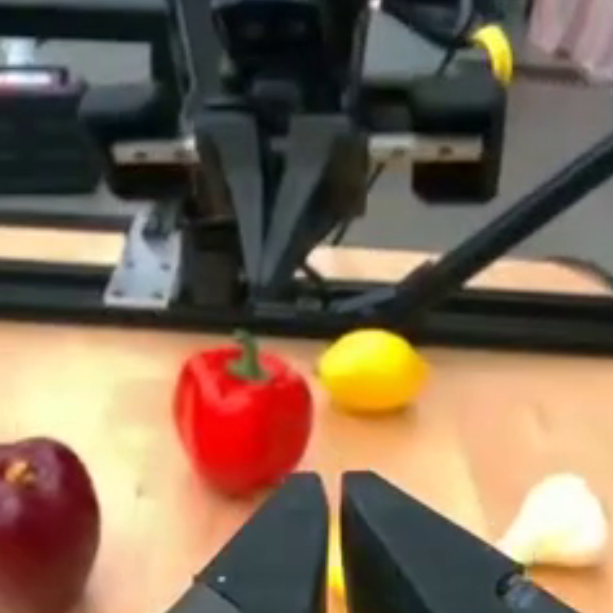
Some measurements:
**Scanning the image column by column from right to left, which do you reach first, the lemon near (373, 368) or the red pepper near (239, 391)?**
the lemon

**Suppose the picture is spun 180°: on which side of the lemon does the red pepper near (239, 391) land, left or right?**
right

